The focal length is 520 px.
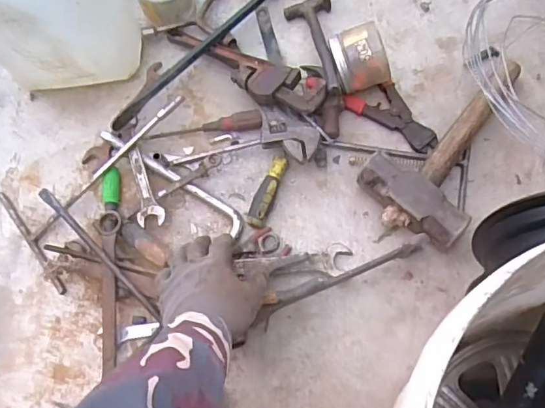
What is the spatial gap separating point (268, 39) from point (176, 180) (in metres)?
0.265

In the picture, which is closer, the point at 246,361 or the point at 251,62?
the point at 246,361

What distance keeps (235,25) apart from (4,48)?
0.321 m

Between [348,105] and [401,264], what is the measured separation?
23.3 centimetres

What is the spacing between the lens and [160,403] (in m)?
0.355

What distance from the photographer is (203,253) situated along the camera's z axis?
0.578 metres

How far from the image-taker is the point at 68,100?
782 mm

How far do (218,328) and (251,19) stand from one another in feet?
1.705

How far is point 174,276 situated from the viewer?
557 millimetres

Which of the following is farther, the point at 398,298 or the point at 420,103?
the point at 420,103

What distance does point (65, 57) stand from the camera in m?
0.686

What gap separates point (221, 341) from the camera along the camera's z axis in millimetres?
454

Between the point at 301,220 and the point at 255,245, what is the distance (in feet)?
0.236

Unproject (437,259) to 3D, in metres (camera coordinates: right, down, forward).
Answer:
(0.207, 0.070, 0.650)

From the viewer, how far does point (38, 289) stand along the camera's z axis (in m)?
0.685

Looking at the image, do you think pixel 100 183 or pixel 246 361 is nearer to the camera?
pixel 246 361

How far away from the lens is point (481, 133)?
27.88 inches

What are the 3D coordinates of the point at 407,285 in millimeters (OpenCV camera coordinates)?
(167, 101, 640)

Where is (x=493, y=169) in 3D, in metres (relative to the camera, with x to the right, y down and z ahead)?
(0.293, -0.046, 0.690)

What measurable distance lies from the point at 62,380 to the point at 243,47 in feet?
1.729

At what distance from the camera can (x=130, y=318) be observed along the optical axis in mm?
658
